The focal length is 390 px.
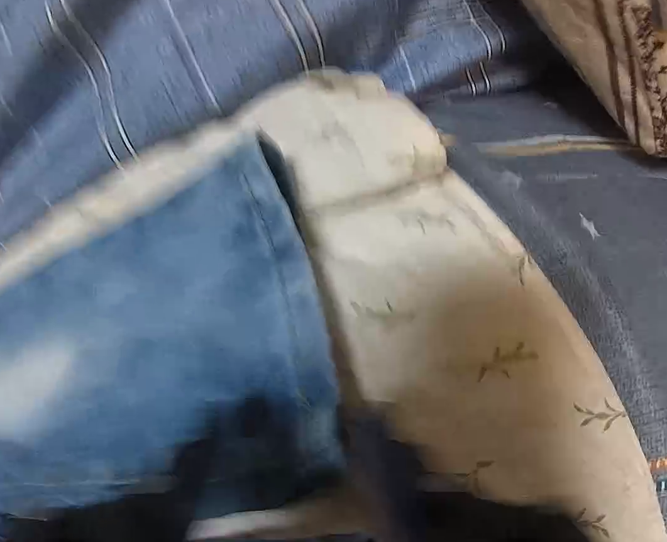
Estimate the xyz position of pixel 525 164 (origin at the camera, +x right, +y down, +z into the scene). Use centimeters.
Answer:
(12.1, -6.8, 21.5)

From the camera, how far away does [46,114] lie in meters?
0.233

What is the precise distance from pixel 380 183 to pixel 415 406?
0.112 m

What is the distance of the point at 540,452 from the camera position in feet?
0.409

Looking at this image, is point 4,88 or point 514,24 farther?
point 514,24

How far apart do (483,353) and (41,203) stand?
1.084 feet

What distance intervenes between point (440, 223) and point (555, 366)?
0.089 meters

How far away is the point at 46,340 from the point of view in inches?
7.00

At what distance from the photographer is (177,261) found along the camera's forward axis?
7.31 inches

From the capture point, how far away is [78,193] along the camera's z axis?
251mm

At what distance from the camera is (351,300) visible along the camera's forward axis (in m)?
0.171

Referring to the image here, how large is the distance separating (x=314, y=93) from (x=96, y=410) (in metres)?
0.226

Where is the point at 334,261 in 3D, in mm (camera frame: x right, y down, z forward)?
(0, -5, 183)

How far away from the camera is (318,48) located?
0.249 metres

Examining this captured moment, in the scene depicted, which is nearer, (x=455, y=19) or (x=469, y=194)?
(x=469, y=194)

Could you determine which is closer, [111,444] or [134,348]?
[111,444]

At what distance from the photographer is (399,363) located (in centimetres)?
15.4

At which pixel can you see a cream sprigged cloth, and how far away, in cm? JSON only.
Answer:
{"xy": [462, 341], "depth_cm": 15.5}
